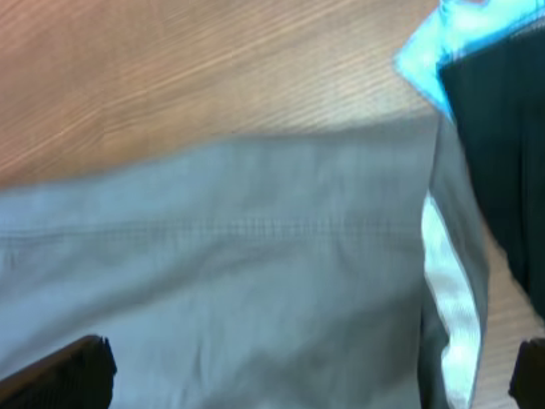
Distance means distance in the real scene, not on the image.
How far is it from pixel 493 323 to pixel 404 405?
3.37 inches

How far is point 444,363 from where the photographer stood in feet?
0.93

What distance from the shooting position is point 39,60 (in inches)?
14.76

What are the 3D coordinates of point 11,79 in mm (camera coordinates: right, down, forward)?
(-219, -106, 385)

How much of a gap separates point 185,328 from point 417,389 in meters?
0.18

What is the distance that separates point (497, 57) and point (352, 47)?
0.10 m

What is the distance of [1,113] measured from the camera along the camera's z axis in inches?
15.32

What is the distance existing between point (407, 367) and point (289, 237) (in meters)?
0.12

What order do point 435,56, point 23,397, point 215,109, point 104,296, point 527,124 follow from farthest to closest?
point 104,296, point 215,109, point 435,56, point 527,124, point 23,397

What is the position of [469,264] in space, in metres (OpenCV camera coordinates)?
(0.132, 0.040, 0.277)

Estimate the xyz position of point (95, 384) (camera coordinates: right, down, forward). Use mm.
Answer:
(-36, 37, 92)

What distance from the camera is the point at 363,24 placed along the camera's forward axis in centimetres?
29.3

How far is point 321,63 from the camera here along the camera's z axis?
0.30m

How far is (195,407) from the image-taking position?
34.6 cm

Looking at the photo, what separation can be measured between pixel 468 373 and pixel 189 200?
0.23 meters

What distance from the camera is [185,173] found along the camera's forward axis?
33.9 centimetres

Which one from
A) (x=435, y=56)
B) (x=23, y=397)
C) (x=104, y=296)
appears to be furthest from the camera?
(x=104, y=296)

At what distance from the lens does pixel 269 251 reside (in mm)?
322

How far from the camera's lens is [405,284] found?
29.3cm

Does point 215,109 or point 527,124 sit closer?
point 527,124

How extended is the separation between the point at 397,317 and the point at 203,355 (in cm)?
15.3

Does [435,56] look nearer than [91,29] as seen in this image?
Yes

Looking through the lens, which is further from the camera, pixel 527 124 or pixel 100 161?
pixel 100 161
